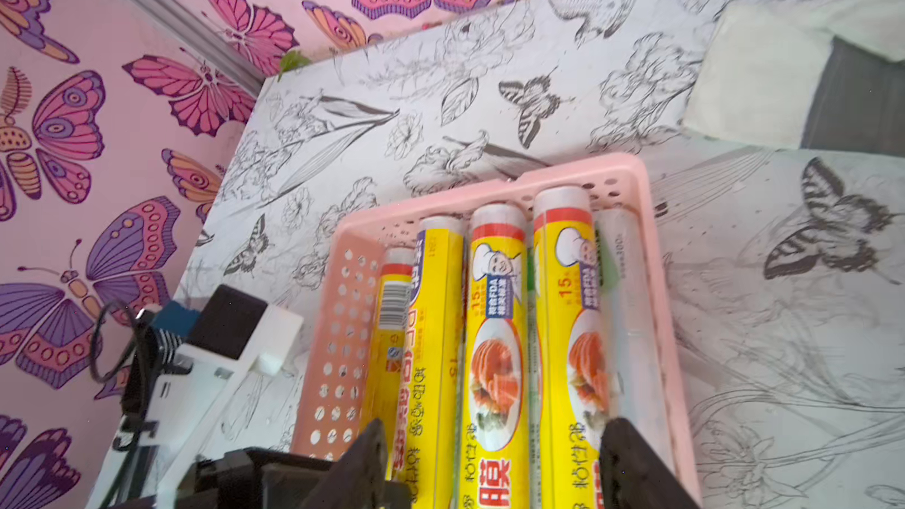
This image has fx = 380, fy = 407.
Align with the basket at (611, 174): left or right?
I'd say right.
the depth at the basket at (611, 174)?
It's 24.7cm away.
